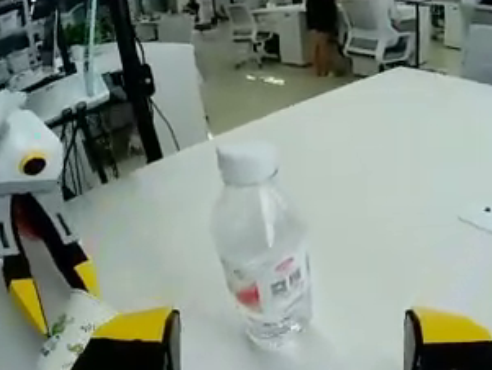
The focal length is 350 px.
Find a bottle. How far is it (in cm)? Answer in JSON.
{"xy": [257, 226], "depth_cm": 19.6}
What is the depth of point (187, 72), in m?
2.026
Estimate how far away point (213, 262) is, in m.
0.354
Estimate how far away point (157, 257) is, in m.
0.364
